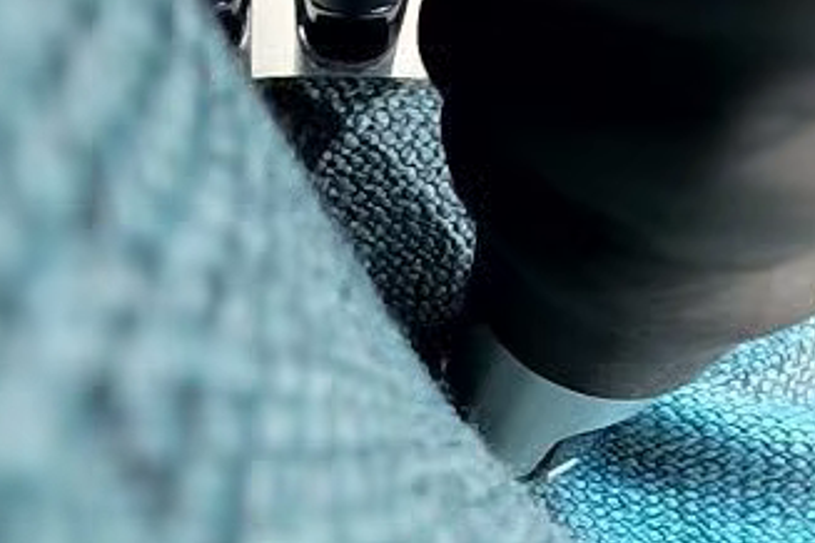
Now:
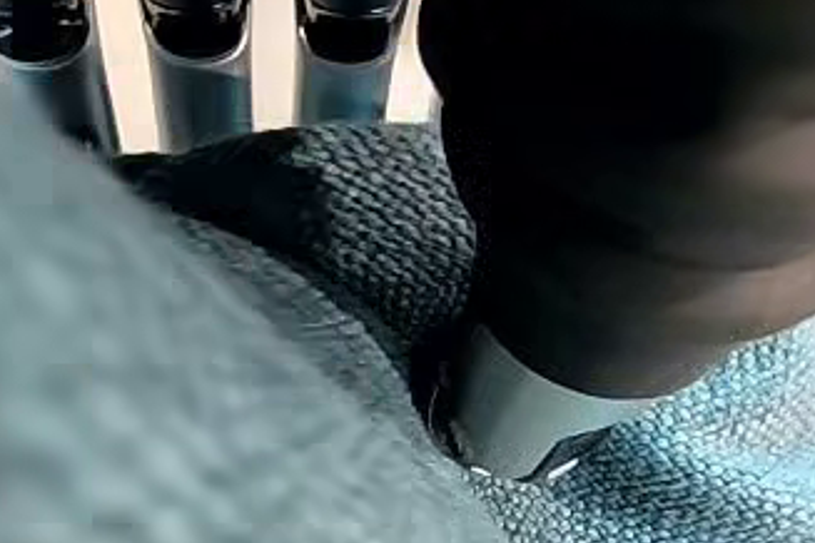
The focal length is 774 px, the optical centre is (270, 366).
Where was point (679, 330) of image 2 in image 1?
on the gripper
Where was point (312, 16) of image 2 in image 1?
on the gripper
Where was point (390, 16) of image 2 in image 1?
on the gripper
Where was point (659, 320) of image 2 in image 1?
on the gripper
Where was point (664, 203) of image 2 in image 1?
on the gripper
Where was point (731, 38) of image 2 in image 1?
on the gripper
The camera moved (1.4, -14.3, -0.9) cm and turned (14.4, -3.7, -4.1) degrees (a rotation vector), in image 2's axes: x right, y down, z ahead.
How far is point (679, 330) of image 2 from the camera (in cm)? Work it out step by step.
Match in image 1: it moves with the camera, so can't triangulate
Estimated depth: about 6.5 cm
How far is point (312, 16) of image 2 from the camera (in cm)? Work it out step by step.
Match in image 1: it moves with the camera, so can't triangulate
Estimated depth: about 11.7 cm
